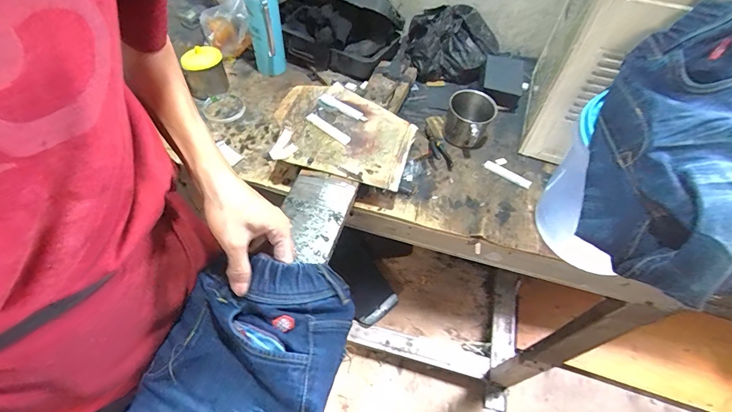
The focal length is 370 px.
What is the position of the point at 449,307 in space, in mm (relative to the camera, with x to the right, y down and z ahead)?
(301, 365, 1371)

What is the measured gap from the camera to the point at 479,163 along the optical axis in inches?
27.26

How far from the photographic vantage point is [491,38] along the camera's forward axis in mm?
776

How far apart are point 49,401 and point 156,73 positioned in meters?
0.325

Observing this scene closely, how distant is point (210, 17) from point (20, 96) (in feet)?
2.558

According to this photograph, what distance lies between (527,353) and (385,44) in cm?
82.2

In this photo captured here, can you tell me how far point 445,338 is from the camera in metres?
1.310

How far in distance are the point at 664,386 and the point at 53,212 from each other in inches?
66.77

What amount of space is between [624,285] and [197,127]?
0.661m

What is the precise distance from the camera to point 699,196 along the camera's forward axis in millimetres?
364

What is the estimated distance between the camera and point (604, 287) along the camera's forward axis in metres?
0.628

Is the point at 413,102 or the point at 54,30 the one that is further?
the point at 413,102

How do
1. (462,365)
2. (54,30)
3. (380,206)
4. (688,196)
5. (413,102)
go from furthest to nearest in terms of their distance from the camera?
1. (462,365)
2. (413,102)
3. (380,206)
4. (688,196)
5. (54,30)

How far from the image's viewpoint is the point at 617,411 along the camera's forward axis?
1.242 metres

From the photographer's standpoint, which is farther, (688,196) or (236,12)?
(236,12)

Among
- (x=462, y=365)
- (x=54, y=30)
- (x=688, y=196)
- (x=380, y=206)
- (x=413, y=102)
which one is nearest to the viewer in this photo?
(x=54, y=30)

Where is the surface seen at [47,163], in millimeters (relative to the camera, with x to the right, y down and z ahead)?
(-195, -26, 221)

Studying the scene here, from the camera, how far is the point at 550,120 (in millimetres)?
634

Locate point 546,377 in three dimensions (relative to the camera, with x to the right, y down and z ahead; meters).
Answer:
(0.592, 0.565, 1.268)

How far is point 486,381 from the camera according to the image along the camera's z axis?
1251 millimetres

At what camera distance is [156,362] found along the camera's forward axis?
0.428 m

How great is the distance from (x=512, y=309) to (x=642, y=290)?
30.51 inches

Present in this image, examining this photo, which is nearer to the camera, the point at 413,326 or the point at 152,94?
the point at 152,94
